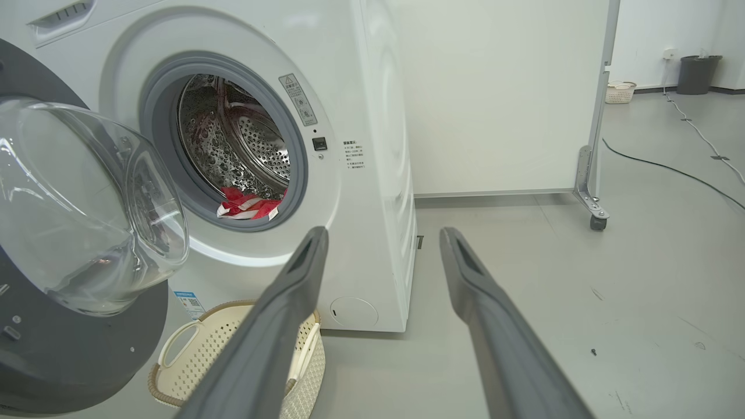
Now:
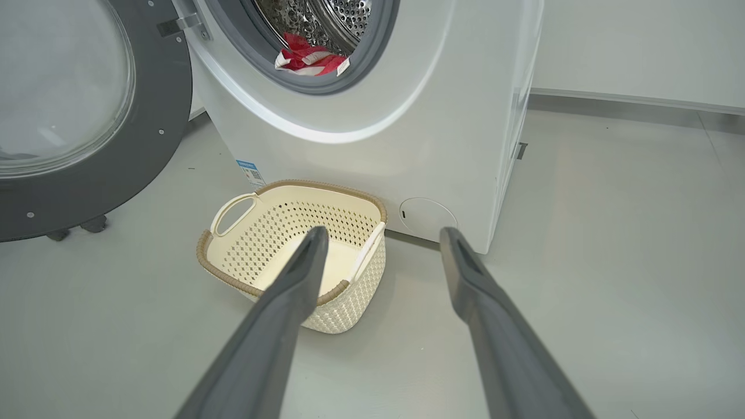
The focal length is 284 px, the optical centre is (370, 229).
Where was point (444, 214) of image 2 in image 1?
[366, 306]
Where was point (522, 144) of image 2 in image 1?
[420, 236]
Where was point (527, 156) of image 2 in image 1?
[424, 246]
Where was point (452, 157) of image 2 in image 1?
[361, 266]
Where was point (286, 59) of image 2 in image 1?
[226, 209]
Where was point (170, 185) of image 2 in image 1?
hidden
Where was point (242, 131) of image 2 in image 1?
[185, 265]
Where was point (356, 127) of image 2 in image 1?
[286, 252]
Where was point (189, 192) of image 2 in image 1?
hidden
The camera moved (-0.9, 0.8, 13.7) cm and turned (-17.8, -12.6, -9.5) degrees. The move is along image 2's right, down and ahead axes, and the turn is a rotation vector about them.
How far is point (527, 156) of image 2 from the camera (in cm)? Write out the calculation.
Same point in image 1: (424, 246)
Lens distortion: small
Without the rotation = (424, 246) rotated by (17.8, 12.6, 9.5) degrees = (499, 170)
Shift in x = 499 - 527 = -28 px
Pixels from centre = 499 - 370 = 129 px
Depth = (focal length · move right - pixels from centre · move ahead) / shift = (284 · (-0.9) - 129 · 13.7) / (-28) = (-255.6 - 1767.3) / (-28) = -2022.9 / (-28) = 72.2 cm
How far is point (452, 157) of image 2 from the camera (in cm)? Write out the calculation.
Same point in image 1: (361, 266)
Lens distortion: small
Without the rotation = (361, 266) rotated by (17.8, 12.6, 9.5) degrees = (426, 180)
Shift in x = 426 - 452 = -26 px
Pixels from centre = 426 - 370 = 56 px
Depth = (focal length · move right - pixels from centre · move ahead) / shift = (284 · (-0.9) - 56 · 13.7) / (-26) = (-255.6 - 767.2) / (-26) = -1022.8 / (-26) = 39.3 cm
